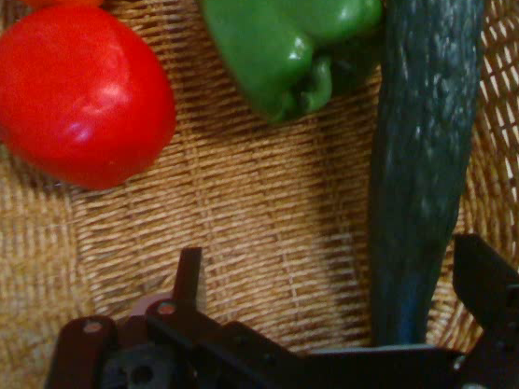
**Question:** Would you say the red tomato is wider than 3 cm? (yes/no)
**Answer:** yes

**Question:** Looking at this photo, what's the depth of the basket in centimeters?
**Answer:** approximately 25.7 cm

